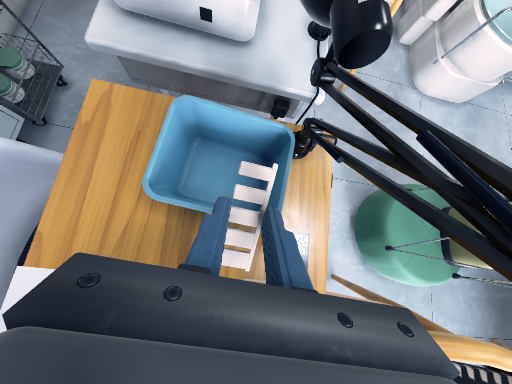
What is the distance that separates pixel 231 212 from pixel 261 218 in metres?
0.02

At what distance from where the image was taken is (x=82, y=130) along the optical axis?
0.28 metres

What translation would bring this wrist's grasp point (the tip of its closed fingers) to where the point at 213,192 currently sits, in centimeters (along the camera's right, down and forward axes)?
(-5.6, -1.6, 14.5)

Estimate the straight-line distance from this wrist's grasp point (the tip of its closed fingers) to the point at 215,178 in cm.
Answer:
16.3

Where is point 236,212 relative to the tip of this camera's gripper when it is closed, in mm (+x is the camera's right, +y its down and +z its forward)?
(-8, -1, -2)

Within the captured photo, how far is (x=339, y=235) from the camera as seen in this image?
1.13m

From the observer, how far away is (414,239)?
3.143 feet

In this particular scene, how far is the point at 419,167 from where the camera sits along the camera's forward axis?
0.414ft

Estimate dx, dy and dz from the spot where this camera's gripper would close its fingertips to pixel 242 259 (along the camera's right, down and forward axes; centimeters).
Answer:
(-0.4, 3.7, 0.7)

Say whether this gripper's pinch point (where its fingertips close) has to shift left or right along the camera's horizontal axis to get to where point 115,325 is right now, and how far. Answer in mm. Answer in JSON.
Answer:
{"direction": "left", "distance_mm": 23}

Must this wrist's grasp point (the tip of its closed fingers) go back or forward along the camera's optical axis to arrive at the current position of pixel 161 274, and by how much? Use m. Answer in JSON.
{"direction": "back", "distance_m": 0.095}

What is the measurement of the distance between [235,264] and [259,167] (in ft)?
0.26

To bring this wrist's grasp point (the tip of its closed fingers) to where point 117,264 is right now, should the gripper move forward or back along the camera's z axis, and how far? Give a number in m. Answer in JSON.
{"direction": "back", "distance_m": 0.095}

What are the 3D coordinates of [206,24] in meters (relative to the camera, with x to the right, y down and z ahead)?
(-0.087, -0.295, 0.351)

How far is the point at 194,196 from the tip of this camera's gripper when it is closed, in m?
0.16

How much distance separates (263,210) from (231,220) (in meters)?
0.03

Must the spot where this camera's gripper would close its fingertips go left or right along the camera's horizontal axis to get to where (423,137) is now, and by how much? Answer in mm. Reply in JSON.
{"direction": "right", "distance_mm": 103}

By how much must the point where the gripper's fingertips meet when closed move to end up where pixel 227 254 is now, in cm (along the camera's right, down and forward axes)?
(-1.6, 3.3, 0.5)

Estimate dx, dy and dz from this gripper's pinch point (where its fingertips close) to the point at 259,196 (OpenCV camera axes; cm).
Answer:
(1.0, -1.3, -0.4)

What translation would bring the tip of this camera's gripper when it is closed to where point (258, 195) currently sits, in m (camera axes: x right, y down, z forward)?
(0.009, -0.014, -0.004)
